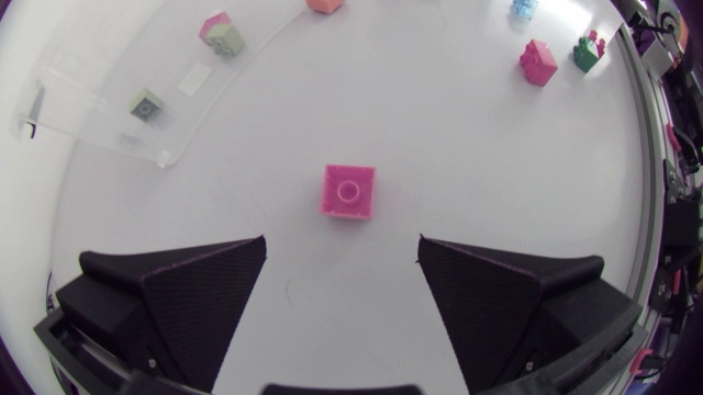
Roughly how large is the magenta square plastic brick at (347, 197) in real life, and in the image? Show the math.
True size ≈ 3.2 cm
Opposite edges: (346, 217), (349, 165)
Apparent size = √((349 − 346)² + (217 − 165)²) = 52 px
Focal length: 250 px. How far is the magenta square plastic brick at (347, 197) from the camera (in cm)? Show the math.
Depth = focal length × true size ÷ apparent size = 250 × 3.2 ÷ 52 = 15.4 cm
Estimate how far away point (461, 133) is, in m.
0.170
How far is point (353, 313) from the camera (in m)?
0.152
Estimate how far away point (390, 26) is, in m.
0.208
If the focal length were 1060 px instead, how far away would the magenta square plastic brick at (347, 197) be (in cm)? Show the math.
Depth = focal length × true size ÷ apparent size = 1060 × 3.2 ÷ 52 = 65.2 cm
